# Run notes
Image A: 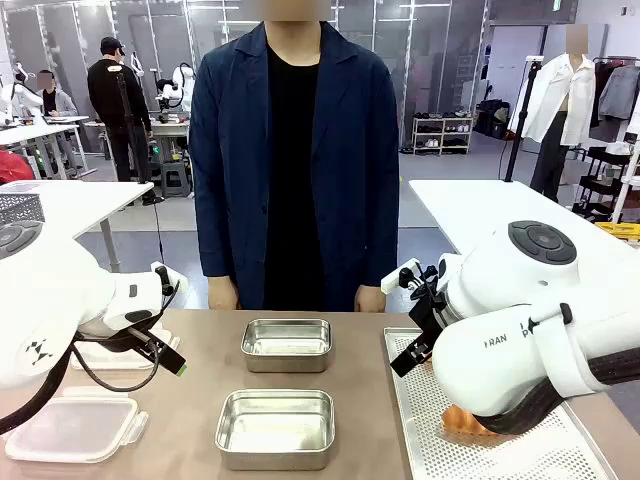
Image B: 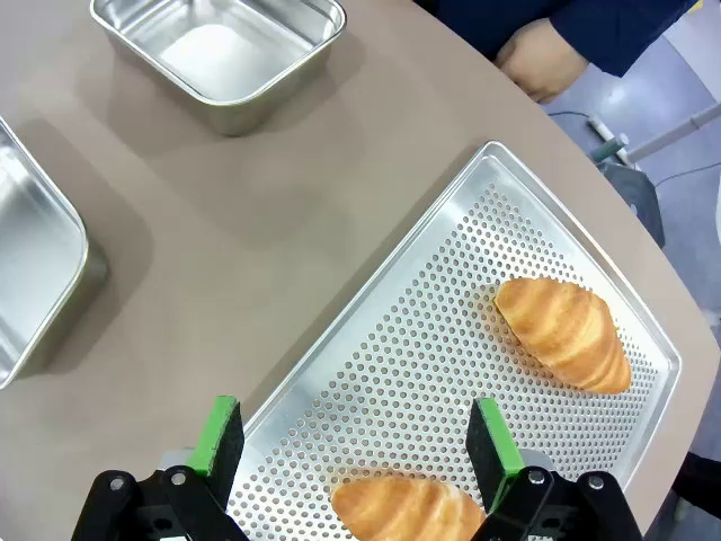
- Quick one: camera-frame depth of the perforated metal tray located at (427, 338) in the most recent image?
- roughly 27.7 cm
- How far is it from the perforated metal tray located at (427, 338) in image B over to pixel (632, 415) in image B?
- roughly 22.9 cm
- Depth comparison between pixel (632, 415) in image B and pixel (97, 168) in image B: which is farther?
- pixel (632, 415) in image B
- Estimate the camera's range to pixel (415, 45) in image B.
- roughly 31.6 cm
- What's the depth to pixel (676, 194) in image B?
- roughly 155.9 cm
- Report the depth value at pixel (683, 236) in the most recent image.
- roughly 153.1 cm
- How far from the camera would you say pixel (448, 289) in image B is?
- roughly 28.5 cm
